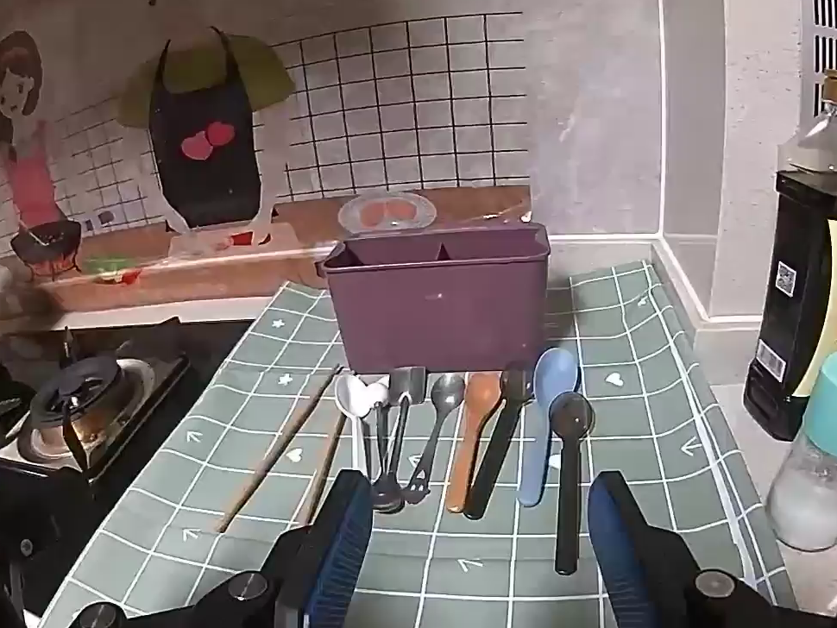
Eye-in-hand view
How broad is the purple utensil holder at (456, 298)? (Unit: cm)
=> 17.8
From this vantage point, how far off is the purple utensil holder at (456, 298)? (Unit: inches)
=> 17.1
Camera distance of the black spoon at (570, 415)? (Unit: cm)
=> 39.7
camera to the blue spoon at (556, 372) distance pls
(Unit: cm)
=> 43.1
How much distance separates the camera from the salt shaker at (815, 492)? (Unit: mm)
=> 252
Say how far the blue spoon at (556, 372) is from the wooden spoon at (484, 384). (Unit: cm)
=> 6.0
